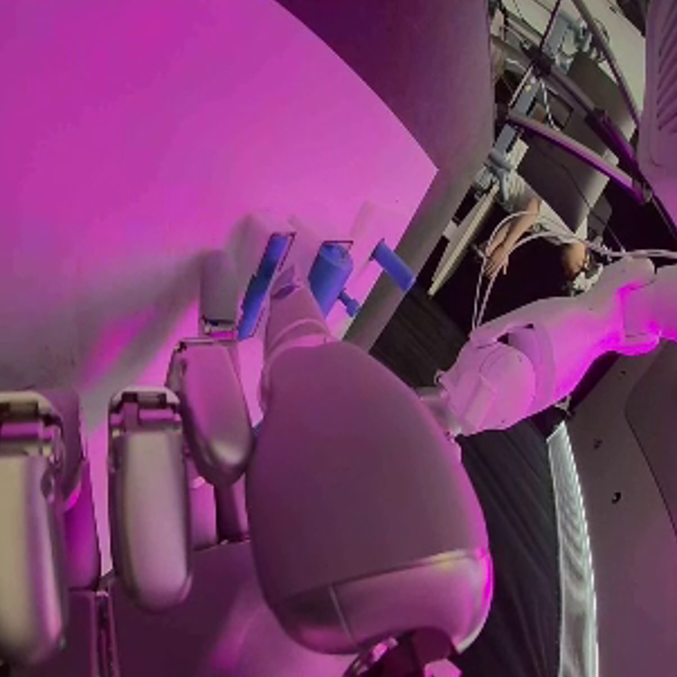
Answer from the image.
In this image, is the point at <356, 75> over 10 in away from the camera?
No
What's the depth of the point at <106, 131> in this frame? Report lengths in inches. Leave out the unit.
2.2
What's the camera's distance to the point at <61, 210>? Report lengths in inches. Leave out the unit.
2.1
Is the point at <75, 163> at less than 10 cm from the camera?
Yes
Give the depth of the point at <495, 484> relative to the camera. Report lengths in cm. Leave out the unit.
165.0
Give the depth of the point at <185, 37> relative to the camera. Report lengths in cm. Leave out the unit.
5.9
